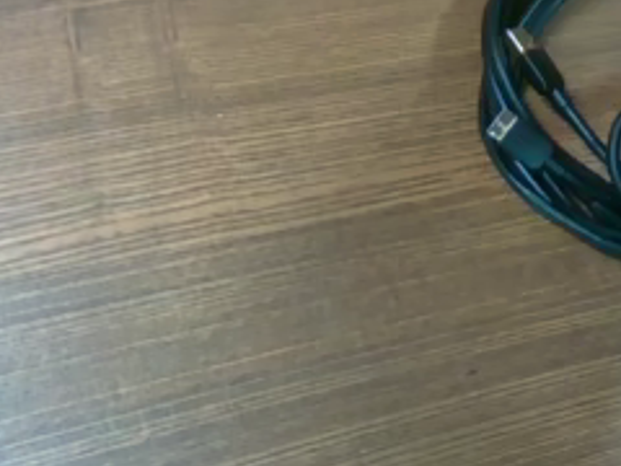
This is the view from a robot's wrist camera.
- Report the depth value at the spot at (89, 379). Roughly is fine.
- 12 in
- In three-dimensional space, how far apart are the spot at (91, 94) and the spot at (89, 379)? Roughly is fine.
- 4 in
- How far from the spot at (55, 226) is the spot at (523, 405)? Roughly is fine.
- 7 in
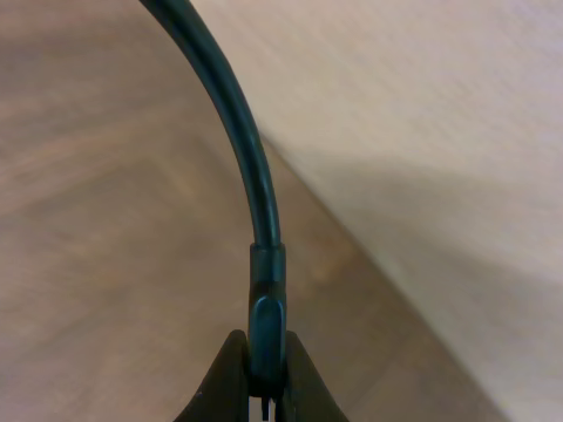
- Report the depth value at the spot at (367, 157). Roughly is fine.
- 8 in
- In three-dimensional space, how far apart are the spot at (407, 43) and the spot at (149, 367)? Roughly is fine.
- 7 in
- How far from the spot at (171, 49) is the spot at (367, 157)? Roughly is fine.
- 5 in
